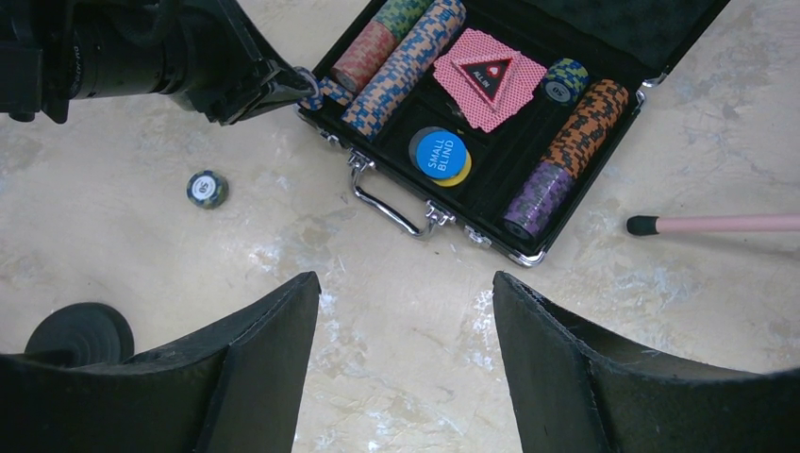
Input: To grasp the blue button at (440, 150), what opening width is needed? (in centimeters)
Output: 5.0 centimeters
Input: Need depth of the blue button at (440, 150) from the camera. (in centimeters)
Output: 41.0 centimeters
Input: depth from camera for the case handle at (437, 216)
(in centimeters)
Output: 38.6 centimeters
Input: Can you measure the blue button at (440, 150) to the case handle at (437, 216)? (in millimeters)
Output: 71 millimeters
